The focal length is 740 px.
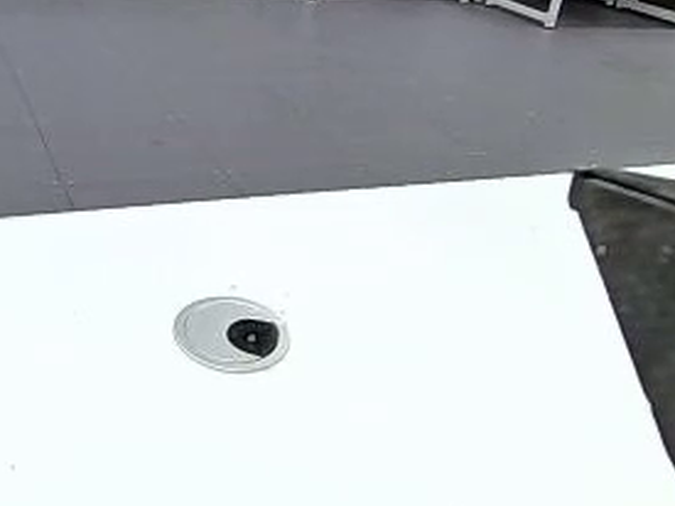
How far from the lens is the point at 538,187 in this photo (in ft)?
2.210

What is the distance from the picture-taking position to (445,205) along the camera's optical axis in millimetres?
604

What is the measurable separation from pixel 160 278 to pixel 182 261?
25mm

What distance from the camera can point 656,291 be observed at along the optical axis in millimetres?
84

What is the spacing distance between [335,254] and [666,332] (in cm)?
41.8

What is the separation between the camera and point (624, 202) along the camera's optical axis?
0.088 meters

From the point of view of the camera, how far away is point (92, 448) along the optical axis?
31.5 cm

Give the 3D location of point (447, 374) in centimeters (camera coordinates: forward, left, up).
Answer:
(40.7, -5.7, -6.2)

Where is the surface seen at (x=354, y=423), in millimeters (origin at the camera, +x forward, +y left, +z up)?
(360, -7, -79)

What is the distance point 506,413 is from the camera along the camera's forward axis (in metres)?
0.390

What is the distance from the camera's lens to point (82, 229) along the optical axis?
1.533 feet

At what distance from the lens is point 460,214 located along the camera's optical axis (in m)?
0.594

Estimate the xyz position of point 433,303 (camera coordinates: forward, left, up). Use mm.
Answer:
(468, -57, -29)

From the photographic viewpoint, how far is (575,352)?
450 mm

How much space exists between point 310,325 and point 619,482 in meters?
0.165
